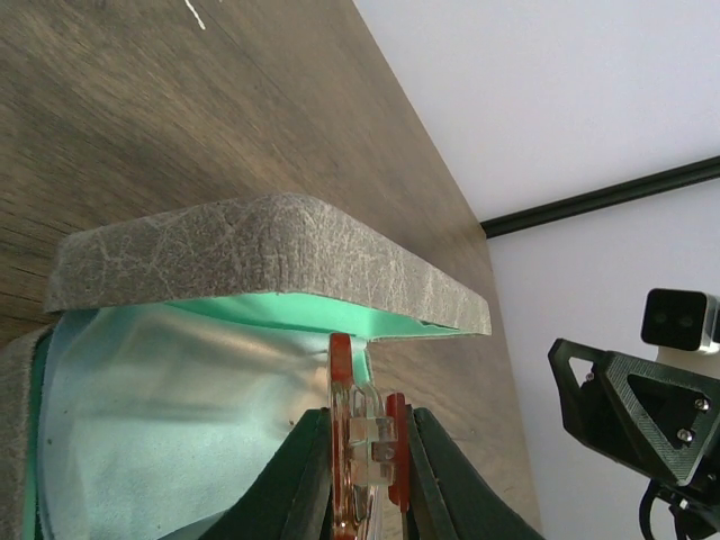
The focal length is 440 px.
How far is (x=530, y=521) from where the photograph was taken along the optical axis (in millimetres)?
597

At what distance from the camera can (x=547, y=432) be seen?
749mm

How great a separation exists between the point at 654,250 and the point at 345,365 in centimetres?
86.7

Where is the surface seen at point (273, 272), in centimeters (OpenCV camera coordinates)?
(-1.3, 0.0, 6.5)

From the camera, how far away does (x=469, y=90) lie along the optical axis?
580mm

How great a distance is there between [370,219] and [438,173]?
0.308 m

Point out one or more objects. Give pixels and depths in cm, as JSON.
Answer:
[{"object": "sunglasses", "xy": [362, 441], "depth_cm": 8.2}, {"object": "case lid", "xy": [264, 257], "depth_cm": 6.6}, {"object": "pale blue cloth", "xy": [169, 416], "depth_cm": 12.4}]

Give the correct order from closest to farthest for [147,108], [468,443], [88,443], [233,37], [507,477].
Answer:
[88,443], [147,108], [233,37], [468,443], [507,477]

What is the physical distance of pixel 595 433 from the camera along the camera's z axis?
293 millimetres

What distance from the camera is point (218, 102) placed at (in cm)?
19.3

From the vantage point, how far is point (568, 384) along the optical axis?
28.5cm

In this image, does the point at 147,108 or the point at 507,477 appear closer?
the point at 147,108

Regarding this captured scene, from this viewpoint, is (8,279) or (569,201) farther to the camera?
(569,201)

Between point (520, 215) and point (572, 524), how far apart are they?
0.550 metres

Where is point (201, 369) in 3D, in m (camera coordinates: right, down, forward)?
(-0.051, 0.030, 0.137)

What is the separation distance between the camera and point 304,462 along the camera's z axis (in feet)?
0.226

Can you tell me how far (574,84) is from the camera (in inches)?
23.00

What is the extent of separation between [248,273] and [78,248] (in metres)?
0.044
